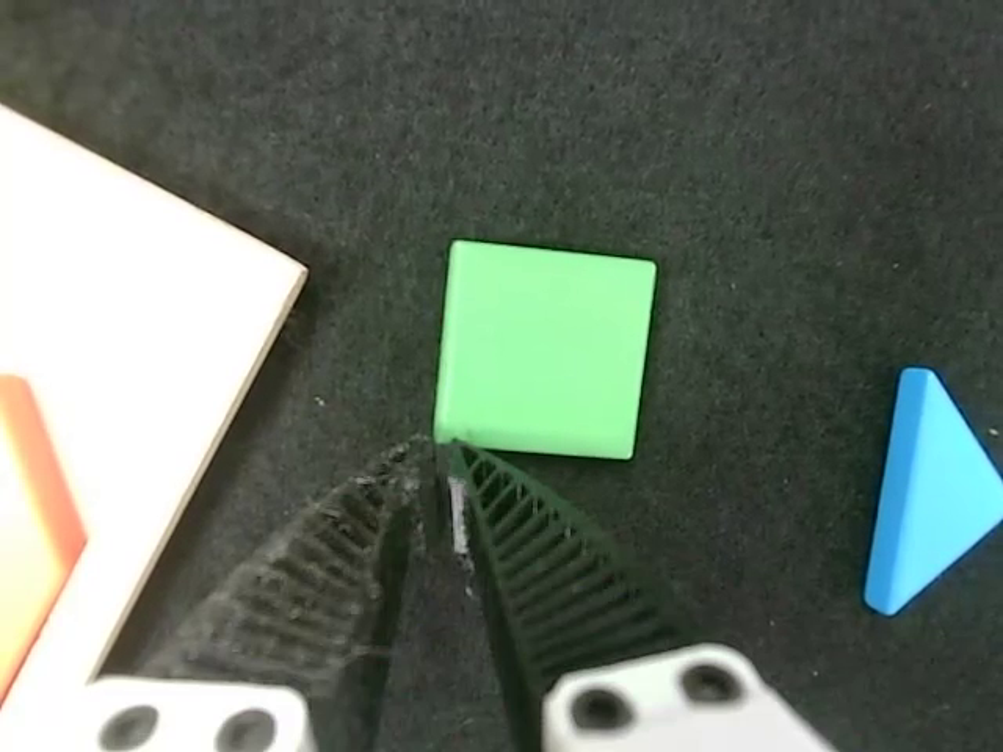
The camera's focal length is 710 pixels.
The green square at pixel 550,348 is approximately 3.7 cm in width.
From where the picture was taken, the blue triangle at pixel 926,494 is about 13.6 cm away.
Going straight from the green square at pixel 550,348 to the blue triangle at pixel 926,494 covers 7.8 cm.
